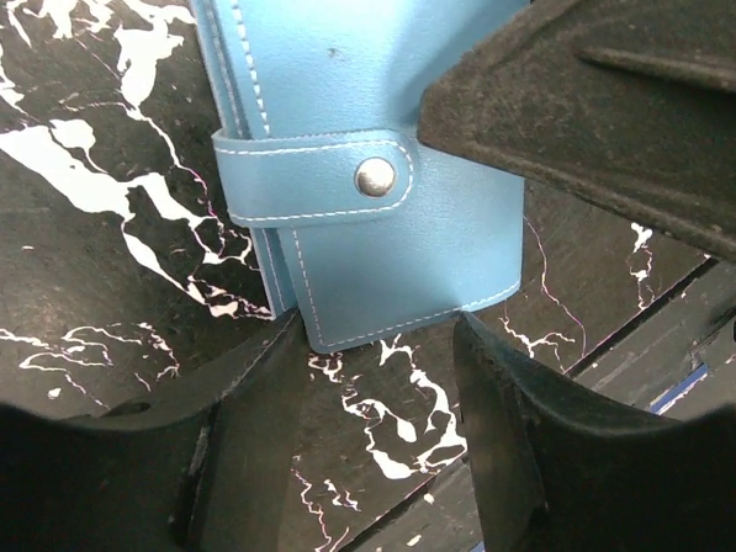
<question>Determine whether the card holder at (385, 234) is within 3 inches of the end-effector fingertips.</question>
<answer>Yep.</answer>
